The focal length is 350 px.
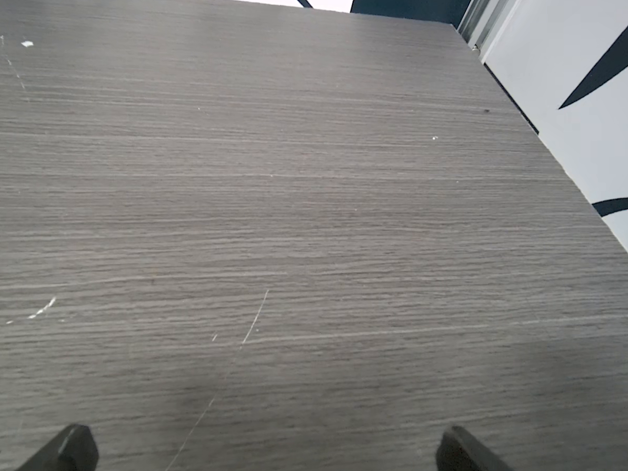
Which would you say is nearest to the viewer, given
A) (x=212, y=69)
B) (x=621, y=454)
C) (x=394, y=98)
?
(x=621, y=454)

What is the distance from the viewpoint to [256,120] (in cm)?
24.9

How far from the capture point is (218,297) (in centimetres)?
16.4

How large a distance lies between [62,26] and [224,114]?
162 millimetres

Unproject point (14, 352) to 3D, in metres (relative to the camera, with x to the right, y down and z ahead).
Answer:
(-0.120, 0.044, 0.129)

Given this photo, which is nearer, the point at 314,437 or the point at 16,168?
the point at 314,437

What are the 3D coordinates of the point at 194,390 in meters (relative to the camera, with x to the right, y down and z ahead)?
(-0.049, 0.058, 0.138)

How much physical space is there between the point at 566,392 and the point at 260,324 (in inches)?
5.81

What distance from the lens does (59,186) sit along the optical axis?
17.9 cm

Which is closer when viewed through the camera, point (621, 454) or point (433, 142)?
point (621, 454)

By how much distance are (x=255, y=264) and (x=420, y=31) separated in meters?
0.341

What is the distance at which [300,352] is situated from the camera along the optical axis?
15.8cm

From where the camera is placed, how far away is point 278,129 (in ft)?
0.816

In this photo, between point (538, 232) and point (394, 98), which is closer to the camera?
point (538, 232)

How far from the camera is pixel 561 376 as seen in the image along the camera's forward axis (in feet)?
0.604

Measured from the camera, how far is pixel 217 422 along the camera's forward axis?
134 mm

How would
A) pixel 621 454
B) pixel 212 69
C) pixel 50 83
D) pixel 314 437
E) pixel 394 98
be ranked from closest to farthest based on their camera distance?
pixel 314 437 < pixel 621 454 < pixel 50 83 < pixel 212 69 < pixel 394 98

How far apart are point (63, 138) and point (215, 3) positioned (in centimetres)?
22.1

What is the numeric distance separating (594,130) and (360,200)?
0.265 m

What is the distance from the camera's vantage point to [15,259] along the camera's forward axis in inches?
5.93

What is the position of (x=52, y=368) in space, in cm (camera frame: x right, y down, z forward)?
(-10.4, 4.9, 13.0)

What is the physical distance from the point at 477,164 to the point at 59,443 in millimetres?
285

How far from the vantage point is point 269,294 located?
17.1cm
